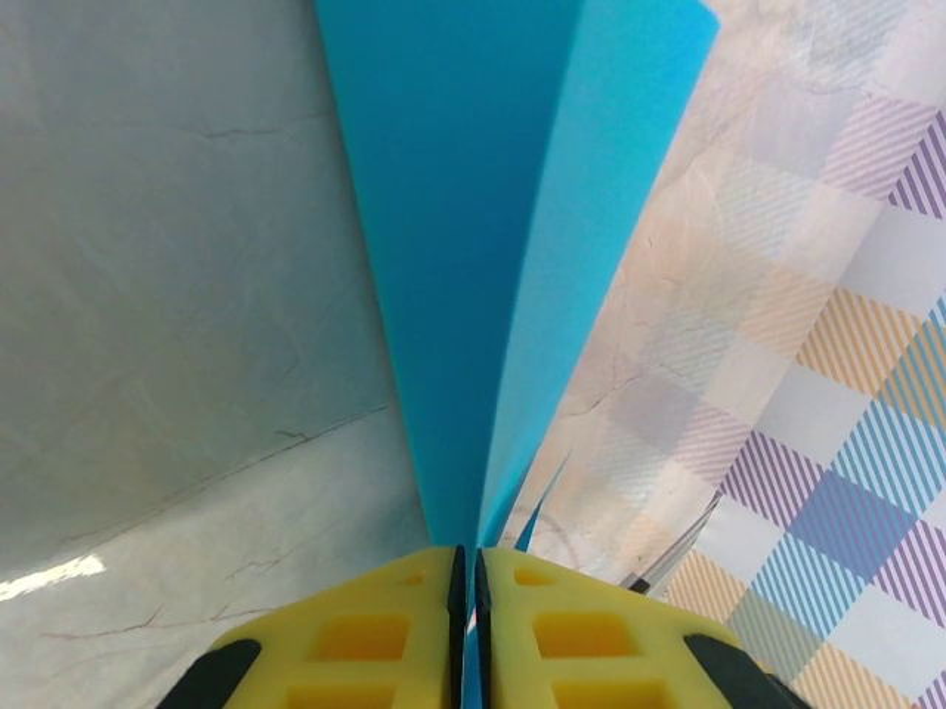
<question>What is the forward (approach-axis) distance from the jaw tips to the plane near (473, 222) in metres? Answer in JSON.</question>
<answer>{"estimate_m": 0.021}</answer>
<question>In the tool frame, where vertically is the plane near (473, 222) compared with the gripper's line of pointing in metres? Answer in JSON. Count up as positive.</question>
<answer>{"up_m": 0.052}</answer>
